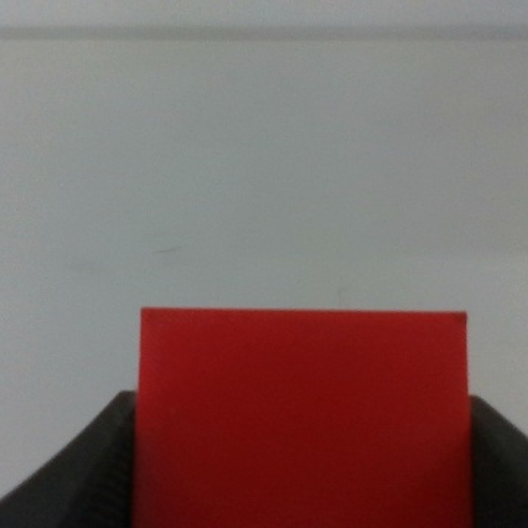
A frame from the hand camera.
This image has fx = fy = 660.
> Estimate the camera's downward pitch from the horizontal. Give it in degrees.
78 deg
